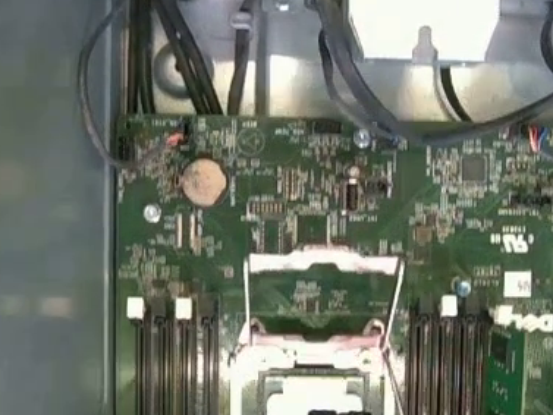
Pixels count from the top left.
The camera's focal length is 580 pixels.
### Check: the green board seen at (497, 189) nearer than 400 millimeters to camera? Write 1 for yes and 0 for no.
1

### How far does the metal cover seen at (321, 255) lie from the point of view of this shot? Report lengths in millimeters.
265 millimeters, roughly.

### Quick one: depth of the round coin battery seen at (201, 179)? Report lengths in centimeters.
About 25.9 centimeters from the camera.

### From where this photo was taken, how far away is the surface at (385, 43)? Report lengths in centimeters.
That's 18.1 centimeters.

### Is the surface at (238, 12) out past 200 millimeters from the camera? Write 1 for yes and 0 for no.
1

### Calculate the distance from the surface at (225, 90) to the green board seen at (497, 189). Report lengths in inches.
Best guess: 5.4 inches.

